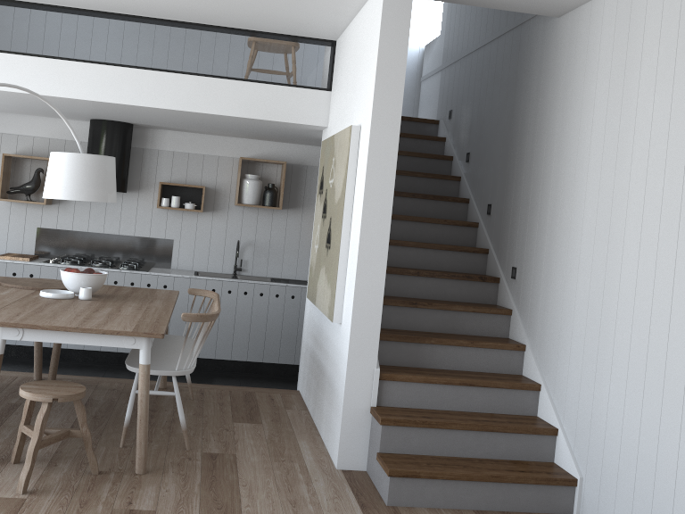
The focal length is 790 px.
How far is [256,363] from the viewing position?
763 centimetres

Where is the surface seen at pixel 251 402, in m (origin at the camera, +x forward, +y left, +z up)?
(5.97, 0.68, -1.08)

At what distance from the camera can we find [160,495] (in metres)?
3.93

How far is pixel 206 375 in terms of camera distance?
24.2 feet

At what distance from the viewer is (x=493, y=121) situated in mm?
6019

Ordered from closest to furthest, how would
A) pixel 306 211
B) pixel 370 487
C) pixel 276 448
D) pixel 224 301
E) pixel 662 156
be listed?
pixel 662 156, pixel 370 487, pixel 276 448, pixel 224 301, pixel 306 211

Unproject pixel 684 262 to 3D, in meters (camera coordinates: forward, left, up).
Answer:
(3.52, -1.50, -0.02)

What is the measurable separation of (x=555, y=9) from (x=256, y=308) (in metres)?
4.04

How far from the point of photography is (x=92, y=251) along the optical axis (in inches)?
309

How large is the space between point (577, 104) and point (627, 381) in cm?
167

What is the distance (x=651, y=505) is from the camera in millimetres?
3645

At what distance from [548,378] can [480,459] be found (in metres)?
0.67

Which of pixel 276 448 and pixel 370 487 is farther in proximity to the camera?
pixel 276 448

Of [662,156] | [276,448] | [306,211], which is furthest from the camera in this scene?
[306,211]

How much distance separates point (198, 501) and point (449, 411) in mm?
1573

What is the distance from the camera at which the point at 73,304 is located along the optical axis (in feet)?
15.9

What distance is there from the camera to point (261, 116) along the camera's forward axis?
6.16 meters

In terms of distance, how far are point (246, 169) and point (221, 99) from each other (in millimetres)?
1979

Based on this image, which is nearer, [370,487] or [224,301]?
[370,487]

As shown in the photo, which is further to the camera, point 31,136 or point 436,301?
point 31,136

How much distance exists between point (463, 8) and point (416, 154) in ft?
4.71

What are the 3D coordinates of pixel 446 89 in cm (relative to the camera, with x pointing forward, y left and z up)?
(734, -97, 157)

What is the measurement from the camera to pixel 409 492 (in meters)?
4.15
